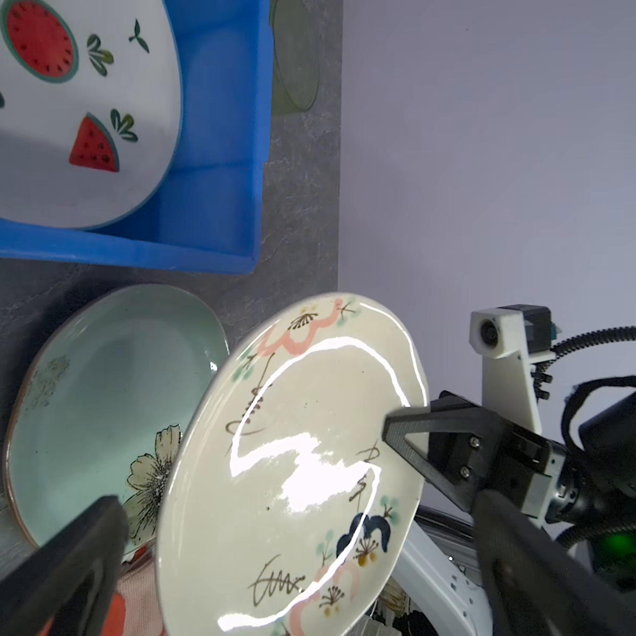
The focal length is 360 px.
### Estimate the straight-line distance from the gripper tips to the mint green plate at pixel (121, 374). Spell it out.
Nine inches.

